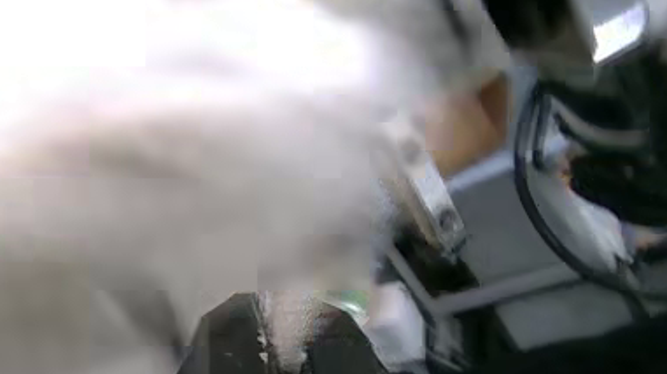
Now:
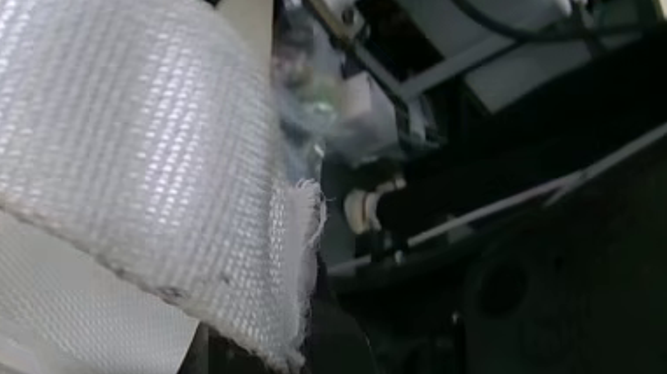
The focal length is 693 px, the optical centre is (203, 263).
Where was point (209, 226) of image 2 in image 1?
moved
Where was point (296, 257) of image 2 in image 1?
moved
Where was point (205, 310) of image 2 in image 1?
moved
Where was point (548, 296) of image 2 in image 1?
out of view
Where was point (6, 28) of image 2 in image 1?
out of view
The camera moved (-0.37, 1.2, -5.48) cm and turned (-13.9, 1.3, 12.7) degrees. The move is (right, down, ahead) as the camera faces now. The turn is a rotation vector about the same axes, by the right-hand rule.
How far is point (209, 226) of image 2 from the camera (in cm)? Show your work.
Match in image 1: it moved, so can't triangulate
Estimated depth ≈ 6.3 cm
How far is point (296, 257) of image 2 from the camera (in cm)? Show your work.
Match in image 1: it moved, so can't triangulate
Estimated depth ≈ 7.4 cm
